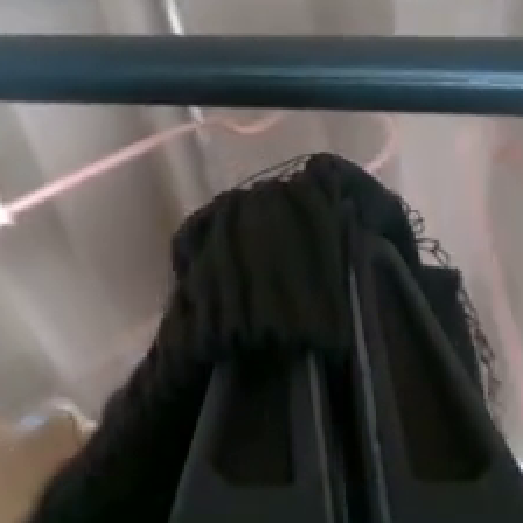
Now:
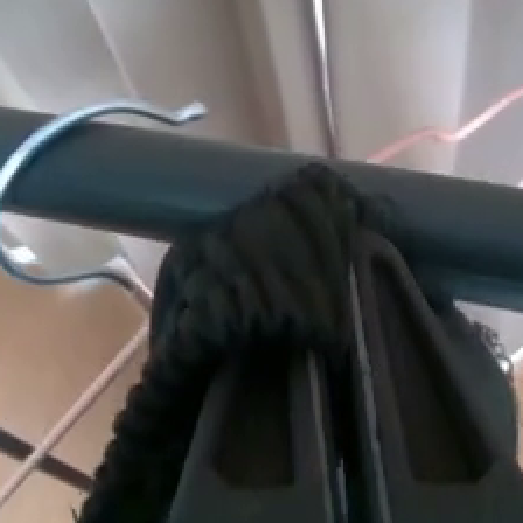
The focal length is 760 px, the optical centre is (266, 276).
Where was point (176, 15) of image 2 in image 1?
[89, 128]
